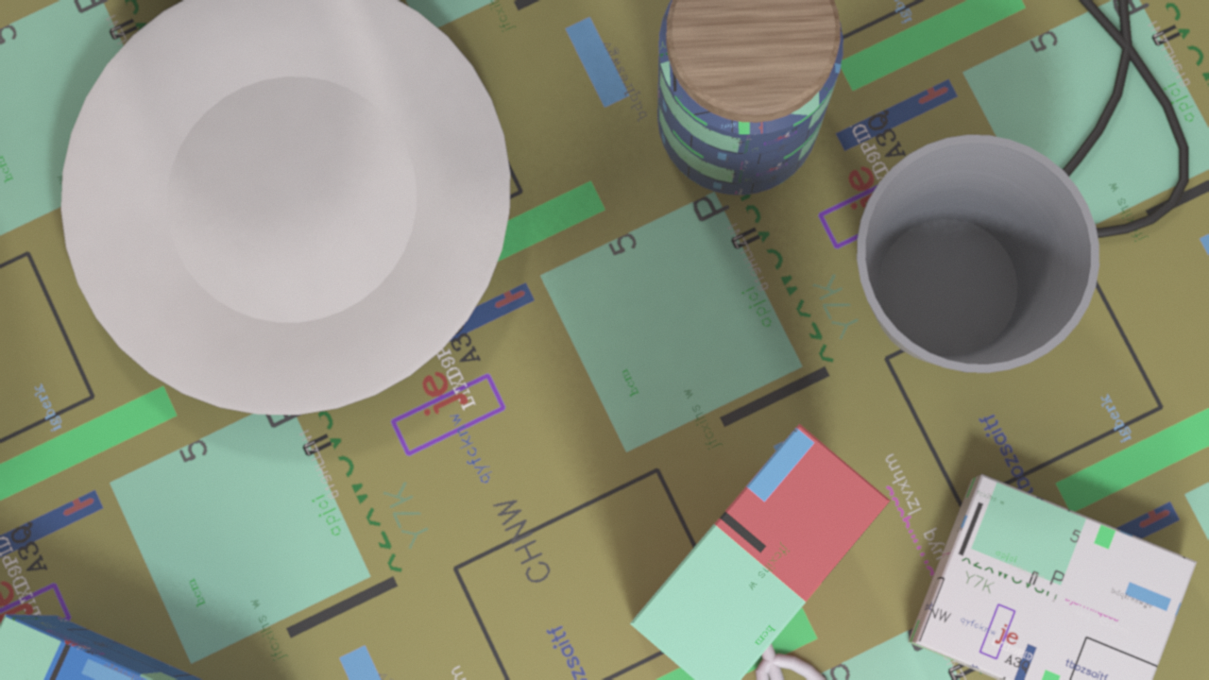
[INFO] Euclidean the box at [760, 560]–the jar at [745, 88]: 17.4 centimeters
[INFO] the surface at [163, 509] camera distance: 85.1 centimeters
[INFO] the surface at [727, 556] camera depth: 66.5 centimeters
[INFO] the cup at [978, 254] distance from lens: 85.5 centimeters
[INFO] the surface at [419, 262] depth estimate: 85.5 centimeters
